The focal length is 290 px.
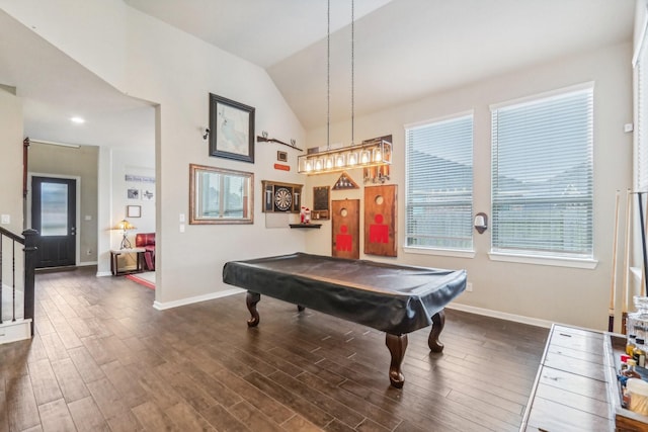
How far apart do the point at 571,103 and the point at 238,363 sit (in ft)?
14.9

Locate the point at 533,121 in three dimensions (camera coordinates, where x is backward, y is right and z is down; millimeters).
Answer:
(-3643, 2608, -1175)

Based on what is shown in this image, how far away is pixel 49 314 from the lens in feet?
12.6

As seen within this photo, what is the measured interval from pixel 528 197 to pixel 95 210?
972cm

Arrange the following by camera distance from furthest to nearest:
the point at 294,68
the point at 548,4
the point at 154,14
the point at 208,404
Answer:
1. the point at 294,68
2. the point at 154,14
3. the point at 548,4
4. the point at 208,404

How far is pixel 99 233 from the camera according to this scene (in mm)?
6465

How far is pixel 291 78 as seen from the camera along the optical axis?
5.29 metres

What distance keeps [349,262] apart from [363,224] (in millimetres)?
1682

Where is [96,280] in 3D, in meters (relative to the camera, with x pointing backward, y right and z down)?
(-5.88, -4.57, 1.30)

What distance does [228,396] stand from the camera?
2.10 m

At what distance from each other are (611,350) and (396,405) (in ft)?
4.57

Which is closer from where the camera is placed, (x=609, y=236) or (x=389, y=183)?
(x=609, y=236)

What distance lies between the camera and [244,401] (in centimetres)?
204

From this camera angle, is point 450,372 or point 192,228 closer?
point 450,372

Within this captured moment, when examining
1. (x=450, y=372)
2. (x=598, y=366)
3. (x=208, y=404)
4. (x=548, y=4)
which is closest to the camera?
(x=598, y=366)

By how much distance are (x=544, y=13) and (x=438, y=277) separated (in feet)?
9.94

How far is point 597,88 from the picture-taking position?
3203 millimetres

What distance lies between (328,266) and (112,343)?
91.8 inches

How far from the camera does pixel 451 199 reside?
4312 millimetres

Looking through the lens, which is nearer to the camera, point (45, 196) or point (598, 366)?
point (598, 366)

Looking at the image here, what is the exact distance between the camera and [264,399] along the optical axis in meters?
2.07

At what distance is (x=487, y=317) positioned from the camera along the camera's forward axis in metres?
3.83

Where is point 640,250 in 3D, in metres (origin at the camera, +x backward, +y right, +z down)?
(-2.68, 2.91, 0.32)
